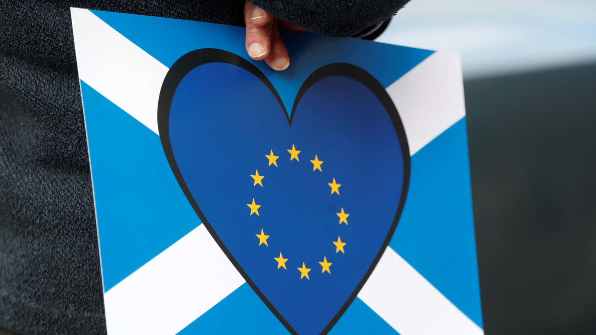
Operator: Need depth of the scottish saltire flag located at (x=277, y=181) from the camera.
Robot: 44.6 centimetres
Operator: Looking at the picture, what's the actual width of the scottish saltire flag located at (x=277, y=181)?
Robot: 27.0 centimetres
